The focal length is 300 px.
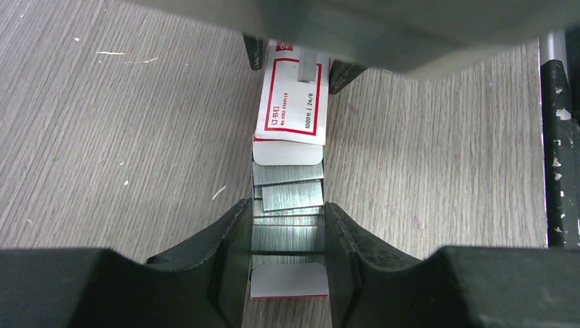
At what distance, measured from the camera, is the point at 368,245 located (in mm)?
81

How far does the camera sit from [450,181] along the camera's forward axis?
16.3cm

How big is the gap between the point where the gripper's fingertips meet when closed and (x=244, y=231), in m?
0.039

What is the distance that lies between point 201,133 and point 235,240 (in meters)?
0.089

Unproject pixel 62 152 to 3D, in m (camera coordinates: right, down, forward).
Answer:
(-0.126, -0.007, 0.162)

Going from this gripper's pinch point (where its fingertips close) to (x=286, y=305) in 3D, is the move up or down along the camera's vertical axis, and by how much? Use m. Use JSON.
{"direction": "down", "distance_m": 0.050}

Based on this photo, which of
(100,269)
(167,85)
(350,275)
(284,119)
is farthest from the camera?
(167,85)

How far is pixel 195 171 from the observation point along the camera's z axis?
0.529 feet

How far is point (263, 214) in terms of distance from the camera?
14.1cm

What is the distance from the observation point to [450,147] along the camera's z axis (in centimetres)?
16.8

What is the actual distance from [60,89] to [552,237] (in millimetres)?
288

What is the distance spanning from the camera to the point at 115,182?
0.520ft

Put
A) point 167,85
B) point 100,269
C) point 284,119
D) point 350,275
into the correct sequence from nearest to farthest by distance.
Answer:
point 100,269
point 350,275
point 284,119
point 167,85

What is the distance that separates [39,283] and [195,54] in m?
0.174

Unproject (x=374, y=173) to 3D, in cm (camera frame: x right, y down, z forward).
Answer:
(4.7, 0.4, 16.3)

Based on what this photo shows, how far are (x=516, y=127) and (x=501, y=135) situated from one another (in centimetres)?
1.1

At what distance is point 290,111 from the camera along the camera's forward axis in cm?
14.9

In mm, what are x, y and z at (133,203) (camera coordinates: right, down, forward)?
(-83, 20, 156)

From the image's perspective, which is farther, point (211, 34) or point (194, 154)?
point (211, 34)

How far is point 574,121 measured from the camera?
17.3cm

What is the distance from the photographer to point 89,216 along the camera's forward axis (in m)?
0.153

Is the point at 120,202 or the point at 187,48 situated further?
the point at 187,48

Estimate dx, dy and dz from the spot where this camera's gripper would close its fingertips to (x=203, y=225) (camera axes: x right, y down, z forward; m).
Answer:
(-0.042, 0.013, 0.004)

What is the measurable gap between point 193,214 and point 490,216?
0.158m

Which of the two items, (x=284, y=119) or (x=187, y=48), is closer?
(x=284, y=119)

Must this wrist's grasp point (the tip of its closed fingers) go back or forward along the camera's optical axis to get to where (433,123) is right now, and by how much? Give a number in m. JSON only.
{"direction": "forward", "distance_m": 0.023}

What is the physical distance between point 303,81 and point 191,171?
7.7cm
